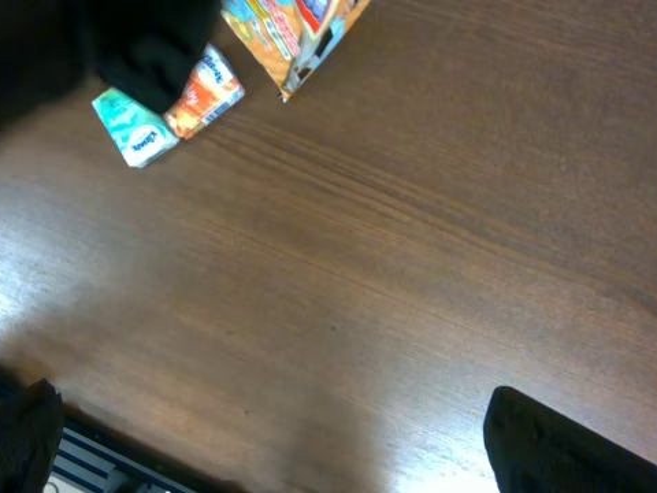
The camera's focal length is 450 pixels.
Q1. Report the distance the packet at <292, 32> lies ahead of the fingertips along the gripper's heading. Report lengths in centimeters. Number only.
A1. 35.3

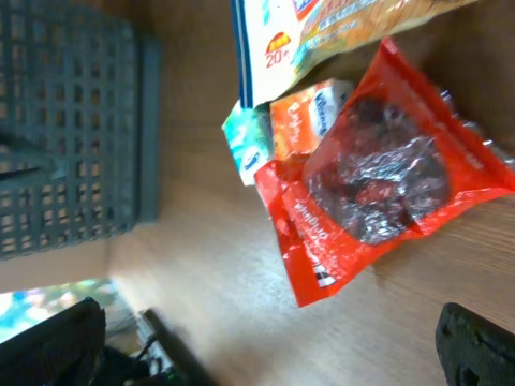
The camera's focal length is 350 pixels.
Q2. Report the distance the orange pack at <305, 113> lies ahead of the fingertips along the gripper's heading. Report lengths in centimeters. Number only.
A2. 19.4

